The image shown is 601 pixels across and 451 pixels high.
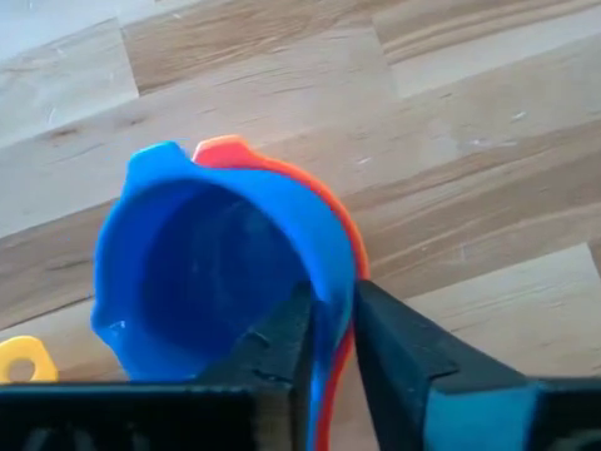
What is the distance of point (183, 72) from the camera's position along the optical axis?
199 mm

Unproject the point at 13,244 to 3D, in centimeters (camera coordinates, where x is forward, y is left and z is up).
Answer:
(20.0, 14.3, -1.0)

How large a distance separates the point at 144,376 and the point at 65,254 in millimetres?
107

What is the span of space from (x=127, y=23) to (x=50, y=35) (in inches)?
1.60

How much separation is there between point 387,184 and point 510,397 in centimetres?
15.3

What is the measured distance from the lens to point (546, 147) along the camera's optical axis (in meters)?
0.185

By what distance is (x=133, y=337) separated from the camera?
0.126 meters

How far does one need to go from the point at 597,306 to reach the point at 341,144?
135 mm

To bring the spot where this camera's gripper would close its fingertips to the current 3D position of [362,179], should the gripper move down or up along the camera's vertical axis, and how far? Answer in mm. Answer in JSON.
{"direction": "up", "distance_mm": 40}

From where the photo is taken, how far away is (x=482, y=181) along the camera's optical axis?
0.610 feet

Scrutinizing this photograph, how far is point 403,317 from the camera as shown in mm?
81

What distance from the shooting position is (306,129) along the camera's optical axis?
19.3 centimetres

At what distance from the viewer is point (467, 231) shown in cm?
18.5

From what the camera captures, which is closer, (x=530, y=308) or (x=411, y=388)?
(x=411, y=388)

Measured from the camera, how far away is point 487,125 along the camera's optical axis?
187 mm

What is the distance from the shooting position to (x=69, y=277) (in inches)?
7.74

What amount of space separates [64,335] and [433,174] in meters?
0.192

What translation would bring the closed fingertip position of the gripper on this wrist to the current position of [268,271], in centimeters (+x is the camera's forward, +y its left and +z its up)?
(4.5, 2.2, 0.1)

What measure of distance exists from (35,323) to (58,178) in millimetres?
72

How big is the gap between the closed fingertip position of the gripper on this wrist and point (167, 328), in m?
0.063

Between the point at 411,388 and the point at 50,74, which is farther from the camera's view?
the point at 50,74

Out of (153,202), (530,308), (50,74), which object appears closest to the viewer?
(153,202)

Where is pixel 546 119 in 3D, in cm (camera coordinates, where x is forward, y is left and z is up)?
(18.6, -11.3, 4.8)

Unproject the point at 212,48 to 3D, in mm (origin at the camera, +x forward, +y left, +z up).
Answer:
(198, 43, 87)

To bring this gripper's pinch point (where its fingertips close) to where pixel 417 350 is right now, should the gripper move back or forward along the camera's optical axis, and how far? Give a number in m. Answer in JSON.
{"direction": "back", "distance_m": 0.041}

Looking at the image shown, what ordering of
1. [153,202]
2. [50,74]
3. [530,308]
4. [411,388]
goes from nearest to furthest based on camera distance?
1. [411,388]
2. [153,202]
3. [530,308]
4. [50,74]
